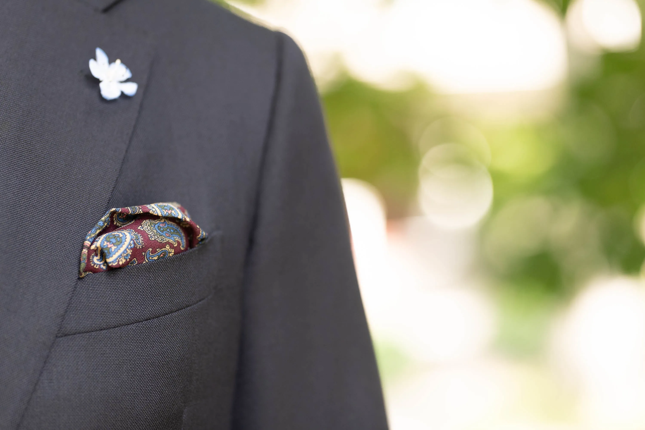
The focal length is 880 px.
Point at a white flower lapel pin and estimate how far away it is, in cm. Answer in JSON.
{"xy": [111, 77], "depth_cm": 59.1}
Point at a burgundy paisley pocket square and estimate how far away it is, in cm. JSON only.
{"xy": [138, 236], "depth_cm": 55.4}
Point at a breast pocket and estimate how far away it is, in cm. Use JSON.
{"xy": [143, 290], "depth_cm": 55.8}
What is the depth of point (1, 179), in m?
0.535
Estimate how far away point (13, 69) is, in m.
0.557
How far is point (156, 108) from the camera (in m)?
0.616
